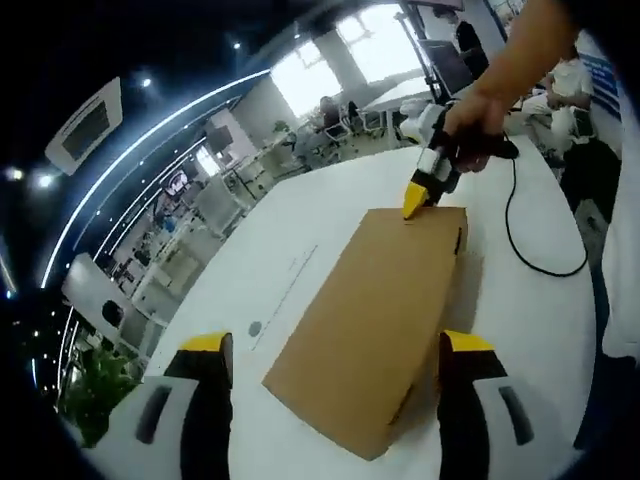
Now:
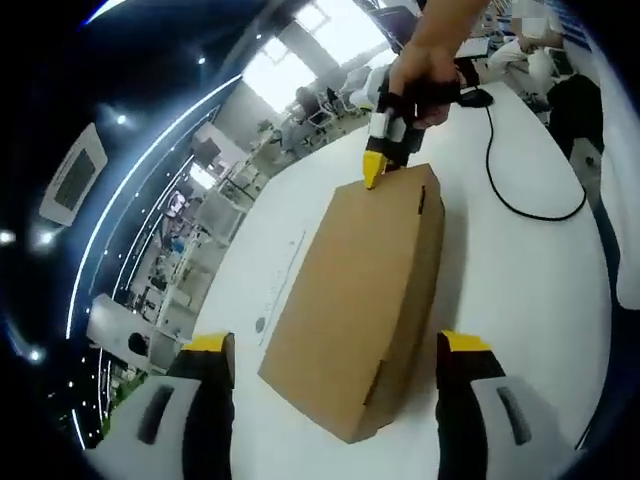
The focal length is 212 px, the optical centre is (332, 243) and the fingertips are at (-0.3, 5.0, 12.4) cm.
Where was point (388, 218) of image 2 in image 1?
[424, 252]
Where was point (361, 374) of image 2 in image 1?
[386, 397]
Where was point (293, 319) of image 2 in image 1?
[311, 332]
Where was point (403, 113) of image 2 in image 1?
[449, 154]
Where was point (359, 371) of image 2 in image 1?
[384, 395]
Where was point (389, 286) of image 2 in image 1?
[422, 317]
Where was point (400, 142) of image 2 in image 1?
[443, 181]
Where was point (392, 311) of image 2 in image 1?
[424, 341]
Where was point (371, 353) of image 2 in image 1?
[399, 380]
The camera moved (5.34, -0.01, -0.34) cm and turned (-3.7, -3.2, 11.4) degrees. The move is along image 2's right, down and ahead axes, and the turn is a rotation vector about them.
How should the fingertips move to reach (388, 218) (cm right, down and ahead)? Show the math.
Same point in image 1: (424, 252)
Lens distortion: too large to triangulate
Depth by eye ≈ 21.9 cm
Right of the camera ≈ 6.0 cm
Down from the camera ≈ -2.7 cm
From the fingertips = (right, down, depth) - fingertips = (6.0, -2.7, 21.9) - (-0.3, 5.0, 12.4) = (6.3, -7.7, 9.5) cm
Between the fingers? no
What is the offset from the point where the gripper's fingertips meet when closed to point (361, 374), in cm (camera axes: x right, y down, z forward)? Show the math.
Same point in image 1: (386, 397)
Lens distortion: too large to triangulate
Depth by eye ≈ 14.5 cm
Right of the camera ≈ 2.3 cm
Down from the camera ≈ 10.5 cm
From the fingertips = (right, down, depth) - fingertips = (2.3, 10.5, 14.5) - (-0.3, 5.0, 12.4) = (2.6, 5.5, 2.1) cm
Between the fingers? no
